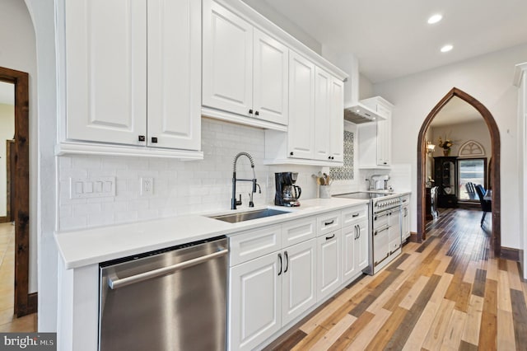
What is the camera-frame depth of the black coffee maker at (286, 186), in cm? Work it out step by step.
Opposite edges: (288, 171), (288, 206)
Actual size across the line of sight ≈ 35.7 cm
Size in the image = 206 − 171 = 35 px
Focal length ≈ 240 px
Distance = focal length × actual size / size in the image = 240 × 35.7 / 35 = 244.8 cm
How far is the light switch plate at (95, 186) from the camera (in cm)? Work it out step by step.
Opposite edges: (69, 188), (116, 187)
Actual size across the line of sight ≈ 28.7 cm
Size in the image = √((116 − 69)² + (188 − 187)²) = 47 px
Distance = focal length × actual size / size in the image = 240 × 28.7 / 47 = 146.6 cm
